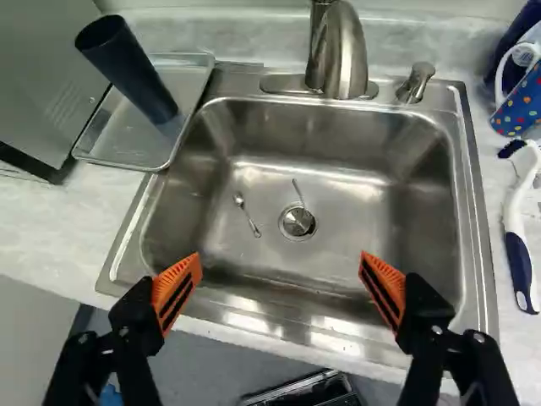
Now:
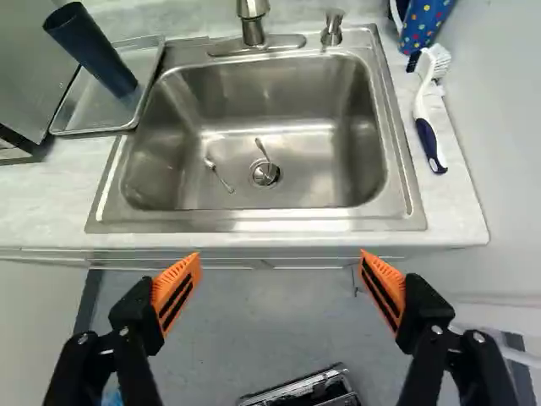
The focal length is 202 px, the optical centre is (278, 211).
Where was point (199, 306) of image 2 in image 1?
hidden
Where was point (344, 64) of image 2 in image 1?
[419, 128]
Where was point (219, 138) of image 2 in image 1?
[253, 171]
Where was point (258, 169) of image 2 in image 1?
[290, 213]
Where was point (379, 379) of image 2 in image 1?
out of view
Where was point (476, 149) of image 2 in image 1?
out of view
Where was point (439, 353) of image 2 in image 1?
on the gripper
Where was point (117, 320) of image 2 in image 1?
on the gripper
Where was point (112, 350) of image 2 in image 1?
on the gripper
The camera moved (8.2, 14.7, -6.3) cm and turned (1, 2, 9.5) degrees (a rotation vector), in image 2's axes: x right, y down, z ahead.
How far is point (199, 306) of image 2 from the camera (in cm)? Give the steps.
Match in image 1: hidden, so can't triangulate
Depth ≈ 111.7 cm
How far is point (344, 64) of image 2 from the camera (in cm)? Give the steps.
Match in image 1: (419, 128)
Lens distortion: small
Corrected for the turn = (419, 128) rotated by (-1, -2, -9.5) degrees = (393, 113)
Disparity in x = 393 - 344 = 49 px
Pixels from centre = 393 - 278 = 115 px
Depth = (focal length × move right - pixels from centre × move ahead) / disparity = (202 × 8.2 - 115 × (-6.3)) / 49 = (1656.4 - (-724.5)) / 49 = 2380.9 / 49 = 48.6 cm
